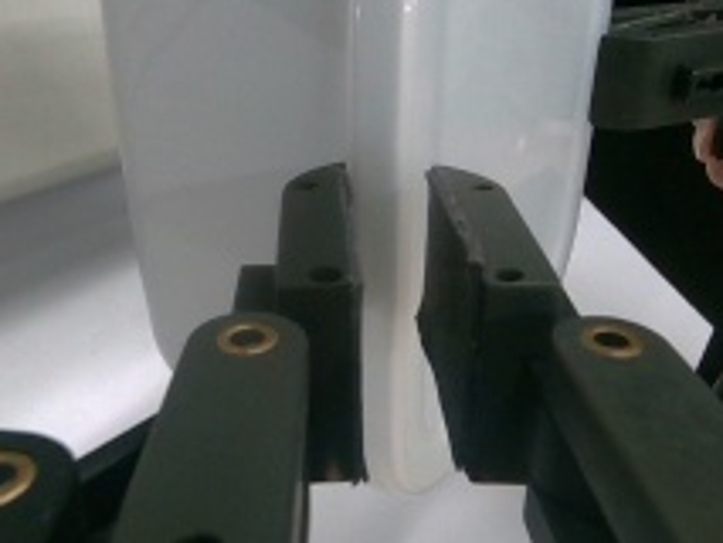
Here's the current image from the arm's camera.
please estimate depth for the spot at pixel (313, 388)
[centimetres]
8.4

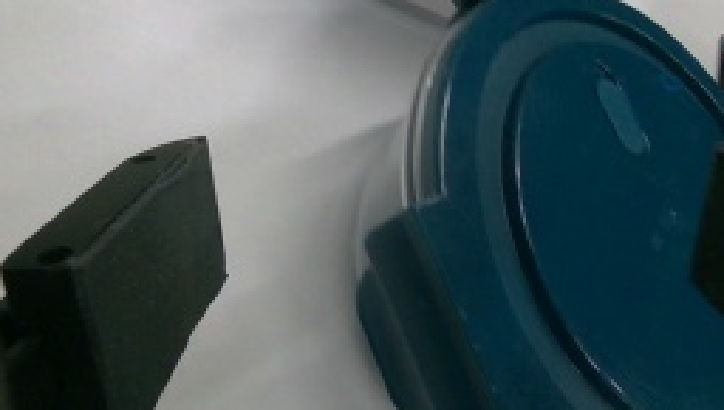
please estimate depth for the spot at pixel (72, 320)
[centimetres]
6.9

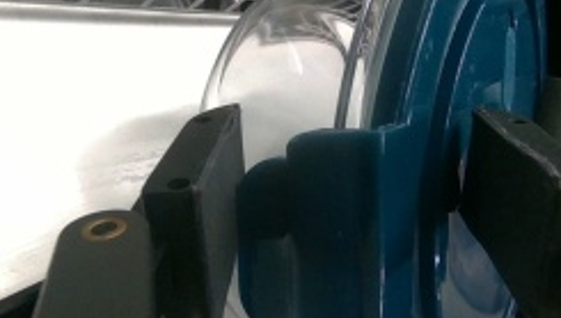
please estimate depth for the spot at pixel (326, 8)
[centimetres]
12.7

